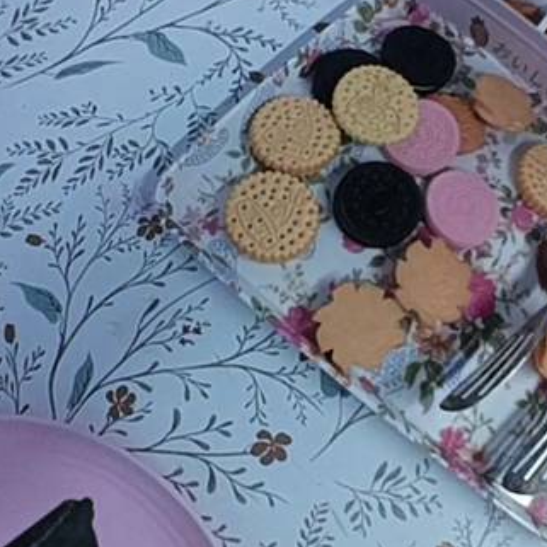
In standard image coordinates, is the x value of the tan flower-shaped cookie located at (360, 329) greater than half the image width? yes
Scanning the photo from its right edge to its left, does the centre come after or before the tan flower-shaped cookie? after
